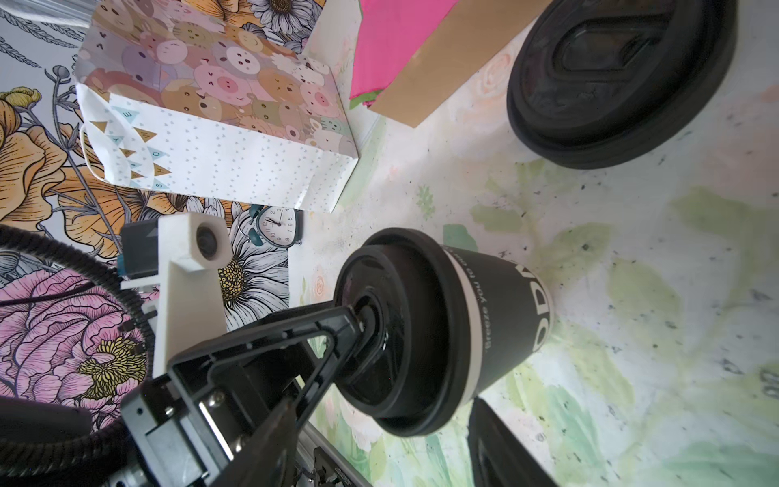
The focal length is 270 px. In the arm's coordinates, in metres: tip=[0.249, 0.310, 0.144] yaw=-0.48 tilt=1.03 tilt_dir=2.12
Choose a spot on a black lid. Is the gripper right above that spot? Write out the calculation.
Black lid: pixel (620, 66)
Going straight down, the gripper lands at: (414, 398)
Offset right in the picture ~ 0.037 m
Offset up in the picture ~ 0.131 m
Picture right, in the arm's axes = (cos(yaw), sin(yaw)) = (cos(-0.48), sin(-0.48)) = (0.887, -0.462)
Picture up, in the arm's axes = (-sin(yaw), cos(yaw)) = (0.462, 0.887)
Move = offset right * picture right + offset up * picture up = 0.037 * (0.887, -0.462) + 0.131 * (0.462, 0.887) = (0.093, 0.099) m
New position = tip + move = (0.249, 0.310) + (0.093, 0.099) = (0.342, 0.409) m
Length of the move = sqrt(0.093**2 + 0.099**2) = 0.136 m
Lined up (within 0.02 m)? 0.136 >= 0.02, so no
